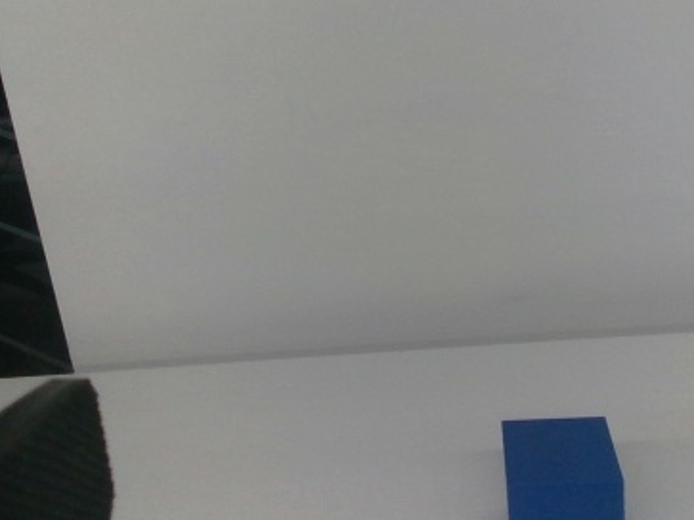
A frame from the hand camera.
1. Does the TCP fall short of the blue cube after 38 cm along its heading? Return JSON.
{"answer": false}
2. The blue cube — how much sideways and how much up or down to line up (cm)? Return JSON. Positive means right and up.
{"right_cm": 6.2, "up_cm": -16.2}
